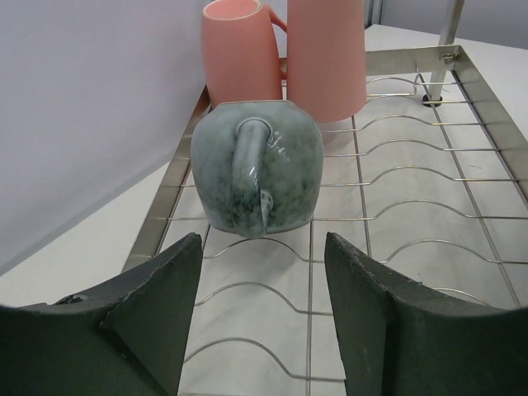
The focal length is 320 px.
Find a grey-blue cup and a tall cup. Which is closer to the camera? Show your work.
Grey-blue cup: pixel (257, 150), depth ≈ 17.8 cm
Tall cup: pixel (239, 43), depth ≈ 30.2 cm
Comparison: 17.8 < 30.2
Closer: grey-blue cup
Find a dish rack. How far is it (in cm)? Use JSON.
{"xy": [424, 187], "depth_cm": 32.0}
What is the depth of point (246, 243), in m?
0.301
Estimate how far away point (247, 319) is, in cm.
25.2
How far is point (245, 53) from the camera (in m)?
0.307
